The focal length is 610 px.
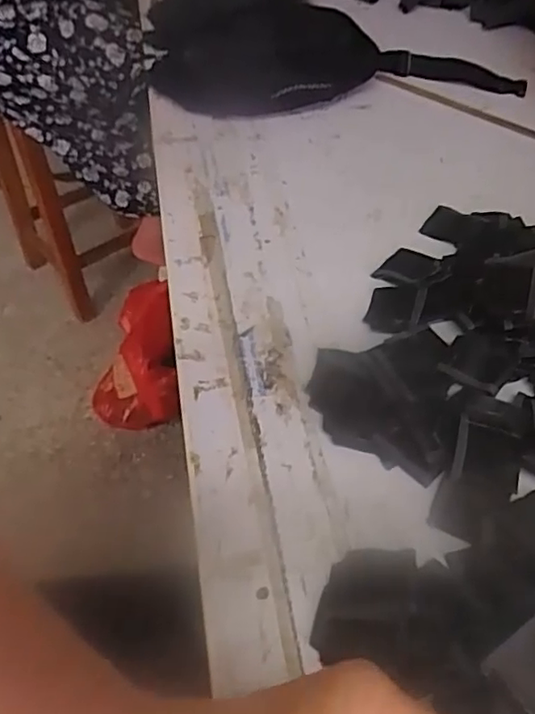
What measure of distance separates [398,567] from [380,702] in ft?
0.647

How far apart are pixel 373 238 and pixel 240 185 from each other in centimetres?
15.8

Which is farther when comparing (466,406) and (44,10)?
(44,10)

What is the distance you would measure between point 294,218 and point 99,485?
35.31 inches

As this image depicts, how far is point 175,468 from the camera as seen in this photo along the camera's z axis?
132.8cm

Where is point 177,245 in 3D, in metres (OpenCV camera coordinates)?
(-0.082, -0.107, 0.605)

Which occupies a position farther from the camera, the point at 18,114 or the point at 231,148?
the point at 18,114

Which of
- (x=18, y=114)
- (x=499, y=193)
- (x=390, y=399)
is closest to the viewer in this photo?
(x=390, y=399)

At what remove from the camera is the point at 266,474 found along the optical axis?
0.444 m

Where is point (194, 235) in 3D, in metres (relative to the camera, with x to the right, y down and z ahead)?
(-0.067, -0.118, 0.610)

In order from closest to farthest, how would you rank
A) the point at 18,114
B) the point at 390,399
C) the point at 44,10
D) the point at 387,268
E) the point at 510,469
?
the point at 510,469, the point at 390,399, the point at 387,268, the point at 44,10, the point at 18,114

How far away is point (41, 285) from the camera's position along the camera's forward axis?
5.649ft

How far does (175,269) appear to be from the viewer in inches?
23.07

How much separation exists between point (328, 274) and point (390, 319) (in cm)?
8.5

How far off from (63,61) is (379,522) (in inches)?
38.75

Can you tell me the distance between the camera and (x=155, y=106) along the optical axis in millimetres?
769

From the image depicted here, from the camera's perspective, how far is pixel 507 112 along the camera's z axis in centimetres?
75.8

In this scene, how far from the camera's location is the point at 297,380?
490mm

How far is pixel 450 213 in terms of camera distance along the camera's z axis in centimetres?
61.5

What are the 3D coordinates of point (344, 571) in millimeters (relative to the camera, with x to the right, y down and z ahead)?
(52, 138, 392)

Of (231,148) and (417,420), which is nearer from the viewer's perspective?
(417,420)

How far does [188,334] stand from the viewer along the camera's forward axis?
1.738 feet

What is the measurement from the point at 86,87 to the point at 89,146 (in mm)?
143
